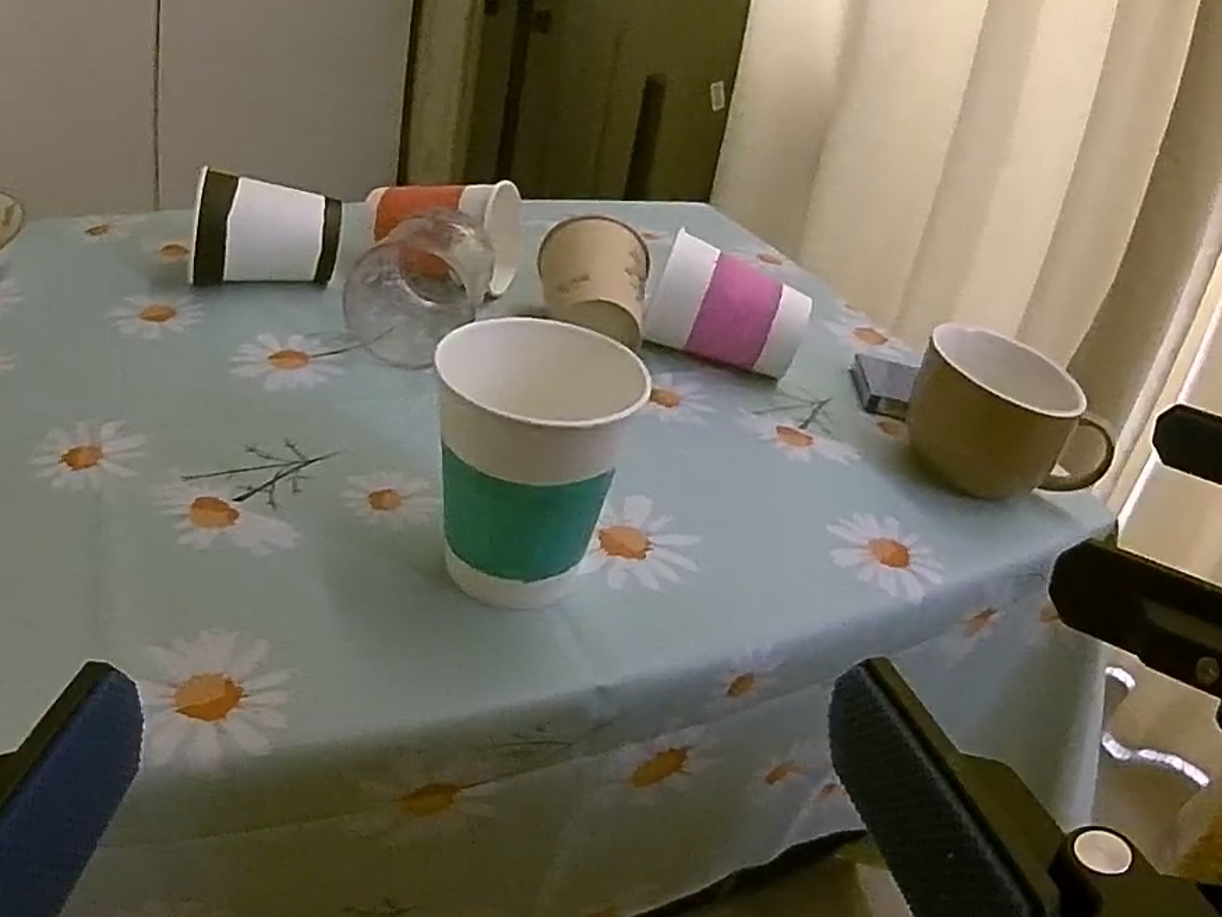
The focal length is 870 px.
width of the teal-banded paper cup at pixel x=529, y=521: 2 inches
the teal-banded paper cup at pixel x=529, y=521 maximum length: 4 inches
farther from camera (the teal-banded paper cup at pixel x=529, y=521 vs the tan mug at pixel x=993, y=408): the tan mug
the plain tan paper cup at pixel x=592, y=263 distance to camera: 19 inches
